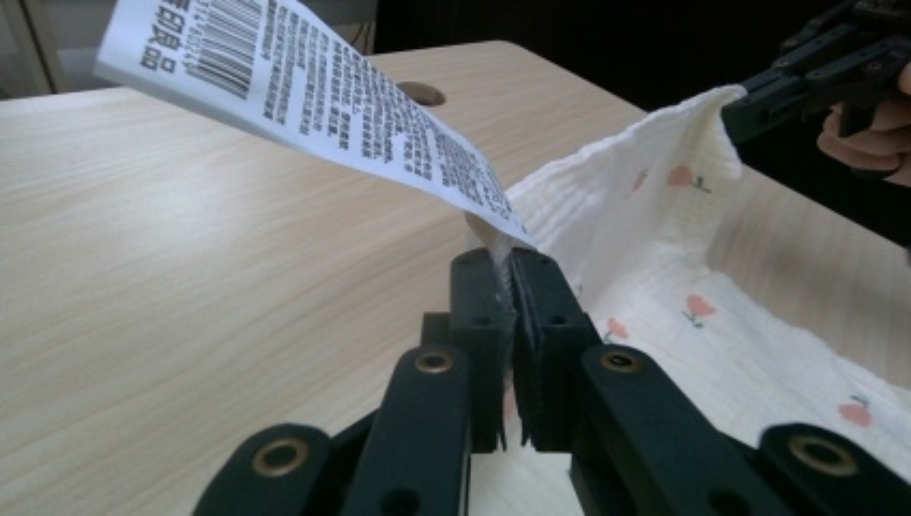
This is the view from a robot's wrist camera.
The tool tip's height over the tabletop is 105 mm.
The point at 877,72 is 147 mm above the tabletop.
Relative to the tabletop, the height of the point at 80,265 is 0 mm.
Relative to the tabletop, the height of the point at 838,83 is 137 mm.
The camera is 183 mm above the tabletop.
